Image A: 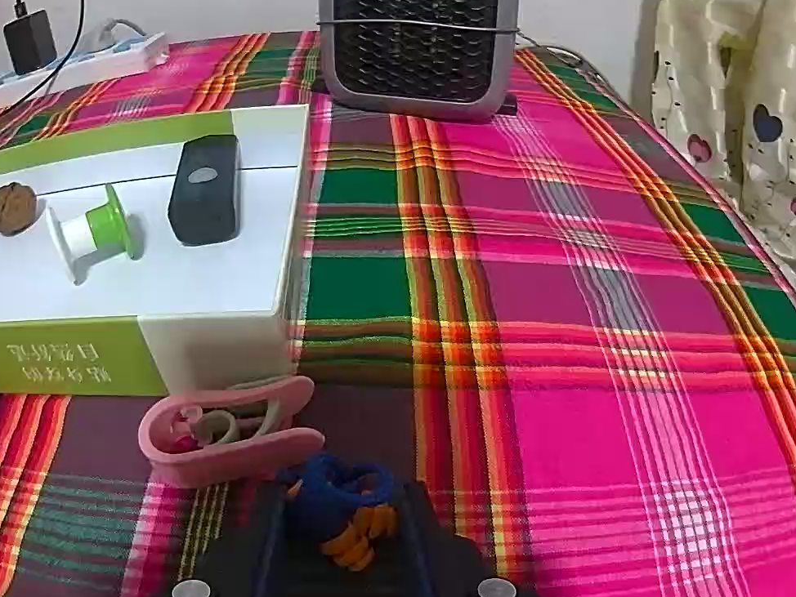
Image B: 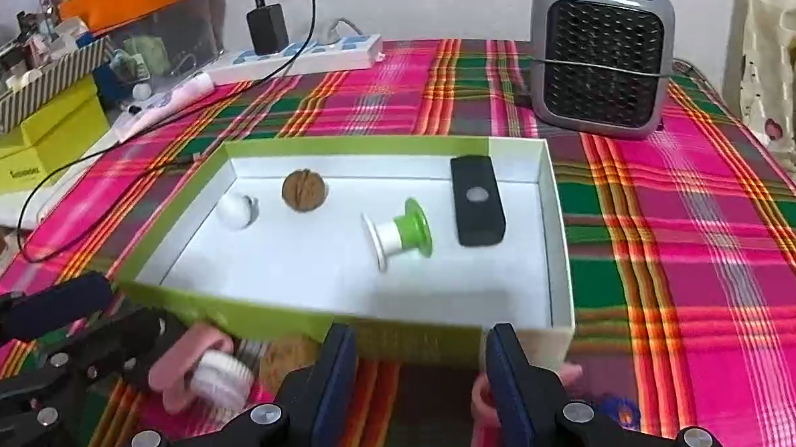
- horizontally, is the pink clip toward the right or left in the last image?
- Left.
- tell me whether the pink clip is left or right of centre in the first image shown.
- Left.
